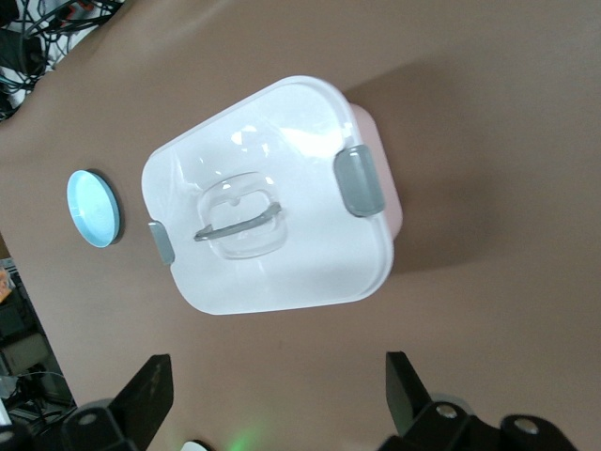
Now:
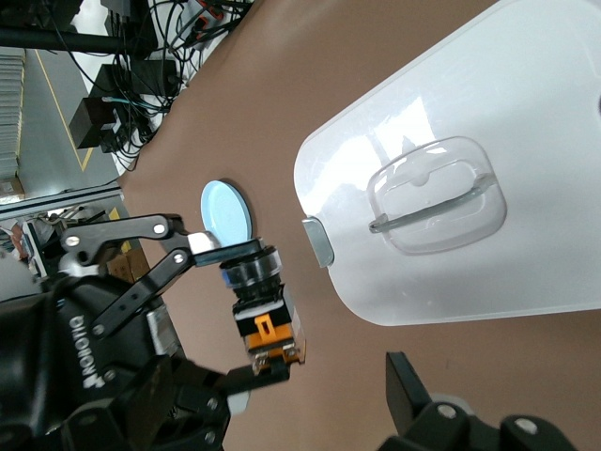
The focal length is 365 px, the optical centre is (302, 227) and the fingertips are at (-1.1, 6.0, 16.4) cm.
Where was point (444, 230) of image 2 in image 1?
[251, 241]
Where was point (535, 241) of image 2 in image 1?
[304, 254]
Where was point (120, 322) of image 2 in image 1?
out of view
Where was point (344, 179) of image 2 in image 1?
[181, 193]
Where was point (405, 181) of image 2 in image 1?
[224, 200]
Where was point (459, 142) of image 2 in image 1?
[259, 176]
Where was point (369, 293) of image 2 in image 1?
[202, 288]
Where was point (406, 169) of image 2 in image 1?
[225, 191]
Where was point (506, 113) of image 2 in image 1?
[285, 161]
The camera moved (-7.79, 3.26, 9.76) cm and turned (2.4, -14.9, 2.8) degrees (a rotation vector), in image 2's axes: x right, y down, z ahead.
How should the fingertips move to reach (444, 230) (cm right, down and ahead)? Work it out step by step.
Match in image 1: (251, 241)
Lens distortion: small
Corrected for the turn = (251, 241) rotated by (-2.4, 14.9, -2.8) degrees = (348, 257)
Parallax in x = 348 − 444 = -96 px
Pixels from centre = 348 − 302 = 46 px
Depth = (focal length × move right − pixels from centre × move ahead) ÷ parallax = (365 × (-7.79) − 46 × 9.76) ÷ (-96) = (-2843.35 − 448.96) ÷ (-96) = -3292.31 ÷ (-96) = 34.3 cm
Right of the camera = (x − centre x) × depth ÷ focal length = (444 − 302) × 34.3 ÷ 365 = 13.3 cm
Down from the camera = (y − centre y) × depth ÷ focal length = (230 − 227) × 34.3 ÷ 365 = 0.3 cm
Offset = (right, down, depth) − fingertips = (13.3, 0.3, 34.3) − (-1.1, 6.0, 16.4) = (14.4, -5.7, 17.9) cm
Between the fingers? no
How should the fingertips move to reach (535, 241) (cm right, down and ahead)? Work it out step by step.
Match in image 1: (304, 254)
Lens distortion: small
Corrected for the turn = (304, 254) rotated by (-2.4, 14.9, -2.8) degrees = (403, 268)
Parallax in x = 403 − 535 = -132 px
Pixels from centre = 403 − 302 = 101 px
Depth = (focal length × move right − pixels from centre × move ahead) ÷ parallax = (365 × (-7.79) − 101 × 9.76) ÷ (-132) = (-2843.35 − 985.76) ÷ (-132) = -3829.11 ÷ (-132) = 29.0 cm
Right of the camera ≈ 18.8 cm
Down from the camera ≈ 1.1 cm
Offset = (right, down, depth) − fingertips = (18.8, 1.1, 29.0) − (-1.1, 6.0, 16.4) = (19.9, -4.9, 12.6) cm
Between the fingers? no
